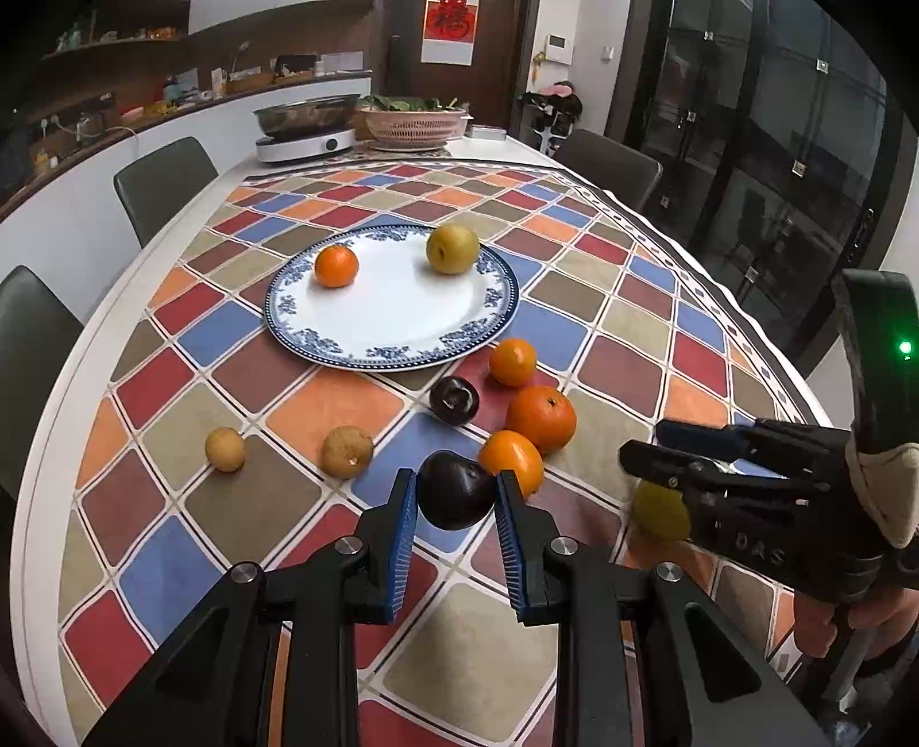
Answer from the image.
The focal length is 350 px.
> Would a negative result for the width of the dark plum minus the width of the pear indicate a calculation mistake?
No
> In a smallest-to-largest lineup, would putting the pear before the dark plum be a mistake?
Yes
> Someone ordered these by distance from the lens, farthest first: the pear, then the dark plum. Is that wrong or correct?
Correct
